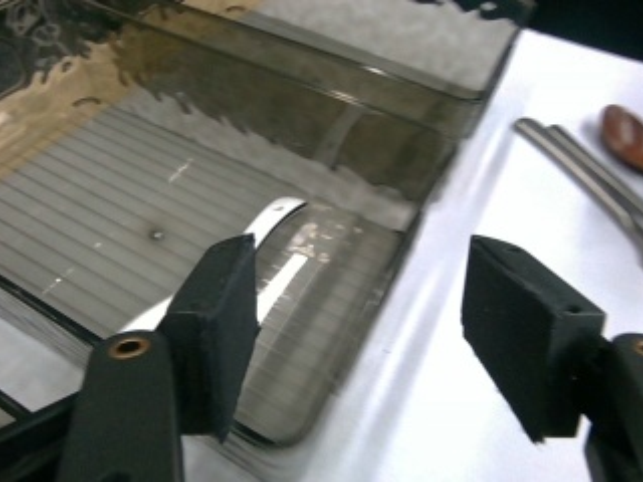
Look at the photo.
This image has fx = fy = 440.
From where the picture was taken, the metal utensil near (x=268, y=219) is about 9.7 in away.
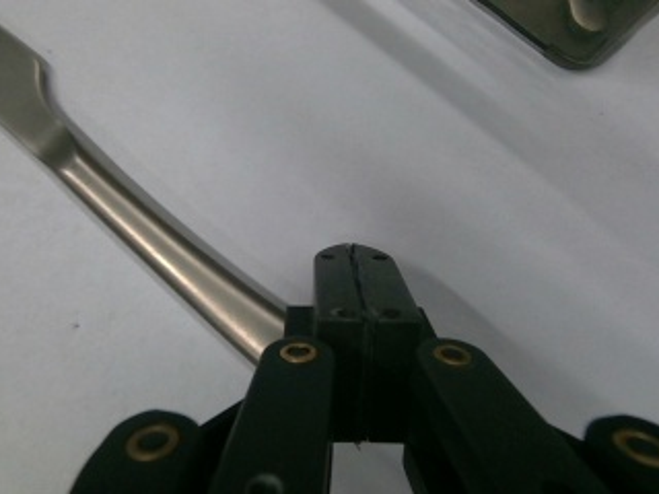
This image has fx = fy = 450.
From where the picture was taken, the handle near (x=178, y=270) is about 4.5 in away.
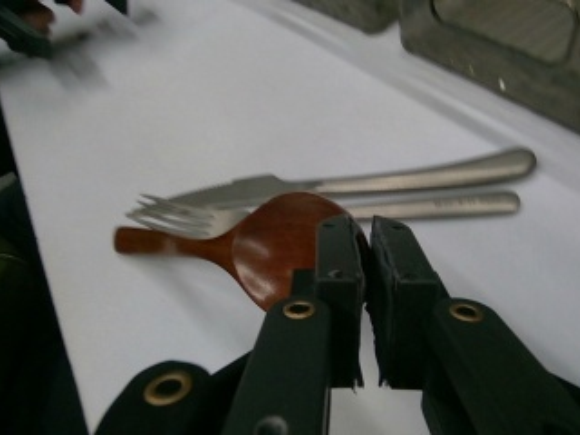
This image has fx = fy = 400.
From where the picture was taken, pixel (x=421, y=229) is about 7.1 in away.
